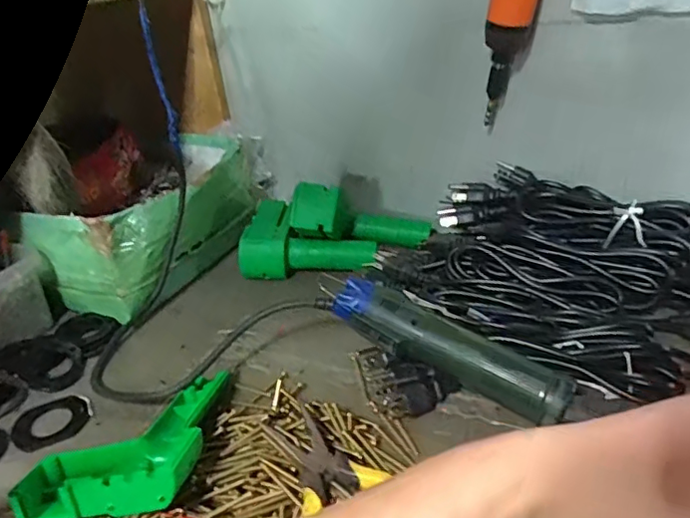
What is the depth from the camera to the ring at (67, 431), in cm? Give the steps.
Edge pixels: (10, 437), (92, 408)
Actual size across the line of sight ≈ 7.3 cm
Size in pixels = √((92 − 10)² + (437 − 408)²) = 87 px
Focal length ≈ 570 px
Distance = focal length × actual size / size in pixels = 570 × 7.3 / 87 = 47.8 cm
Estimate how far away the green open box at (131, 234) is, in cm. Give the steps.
Edge pixels: (44, 279), (253, 178)
Actual size across the line of sight ≈ 27.5 cm
Size in pixels = √((253 − 44)² + (279 − 178)²) = 232 px
Distance = focal length × actual size / size in pixels = 570 × 27.5 / 232 = 67.6 cm
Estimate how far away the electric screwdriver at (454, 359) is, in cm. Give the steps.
Edge pixels: (338, 293), (567, 408)
Actual size across the line of sight ≈ 20.1 cm
Size in pixels = √((567 − 338)² + (408 − 293)²) = 256 px
Distance = focal length × actual size / size in pixels = 570 × 20.1 / 256 = 44.8 cm
